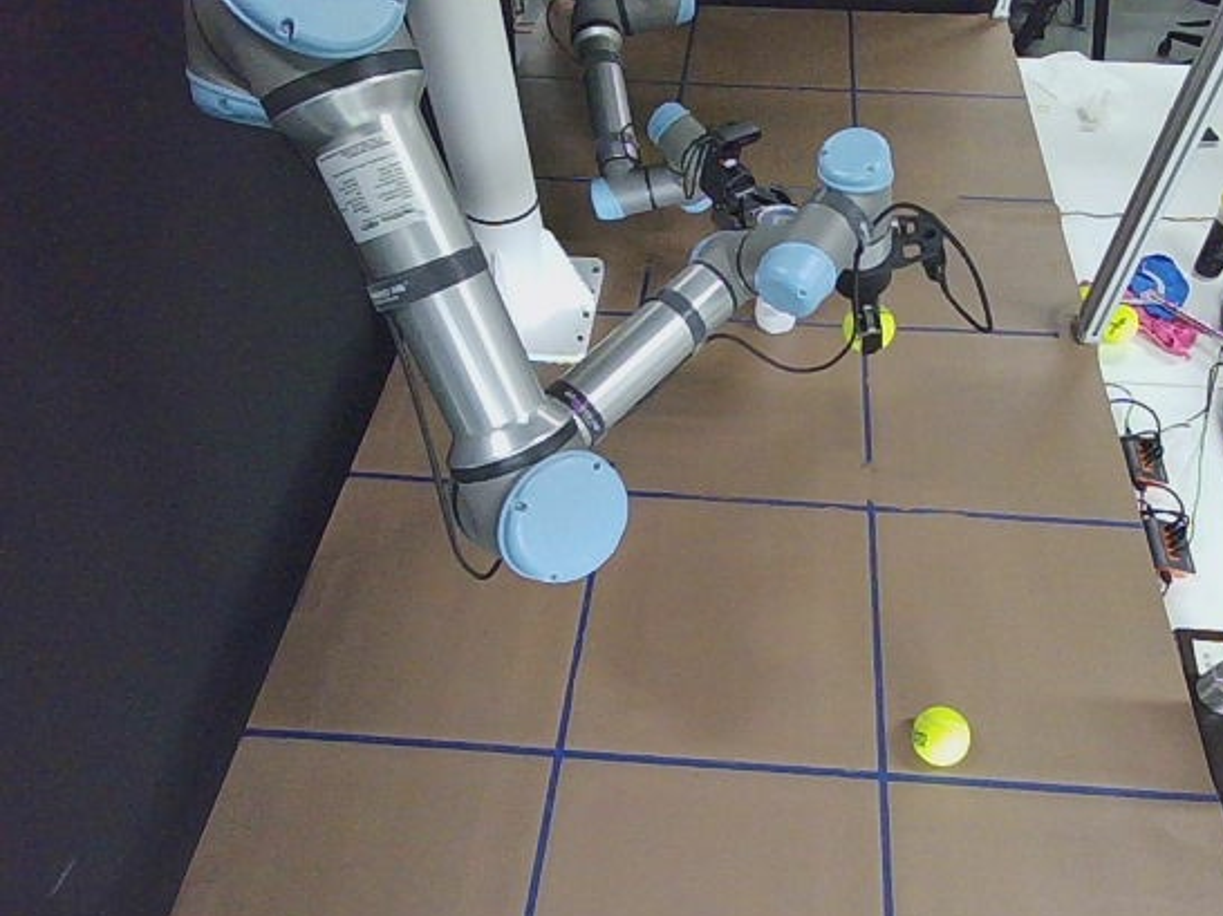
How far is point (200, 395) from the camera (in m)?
1.01
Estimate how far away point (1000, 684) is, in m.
1.08
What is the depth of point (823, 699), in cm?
106.5
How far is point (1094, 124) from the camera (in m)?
2.04
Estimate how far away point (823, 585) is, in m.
1.16
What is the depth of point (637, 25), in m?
1.56
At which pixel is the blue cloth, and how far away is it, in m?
(1159, 283), 1.679 m
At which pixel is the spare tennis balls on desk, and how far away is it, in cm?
(1125, 323), 154.7 cm
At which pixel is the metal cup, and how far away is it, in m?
(1221, 688), 1.080 m
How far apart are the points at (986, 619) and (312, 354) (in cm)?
110.1
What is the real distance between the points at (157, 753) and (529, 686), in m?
0.46
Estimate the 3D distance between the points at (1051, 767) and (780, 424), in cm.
63.7
